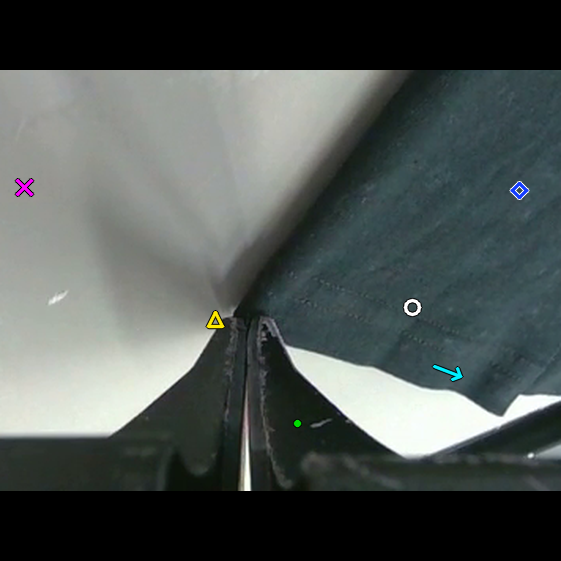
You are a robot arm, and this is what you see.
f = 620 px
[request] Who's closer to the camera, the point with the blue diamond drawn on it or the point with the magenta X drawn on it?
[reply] point with the magenta X drawn on it
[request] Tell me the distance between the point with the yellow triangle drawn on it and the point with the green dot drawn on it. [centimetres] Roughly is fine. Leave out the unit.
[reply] 7
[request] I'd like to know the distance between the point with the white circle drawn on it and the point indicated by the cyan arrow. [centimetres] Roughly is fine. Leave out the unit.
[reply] 5
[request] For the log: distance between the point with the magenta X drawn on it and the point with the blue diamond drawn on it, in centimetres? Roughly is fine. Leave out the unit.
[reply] 12
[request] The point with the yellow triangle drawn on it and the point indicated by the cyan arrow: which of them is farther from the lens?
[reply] point indicated by the cyan arrow
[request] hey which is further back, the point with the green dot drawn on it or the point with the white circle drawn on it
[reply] point with the white circle drawn on it
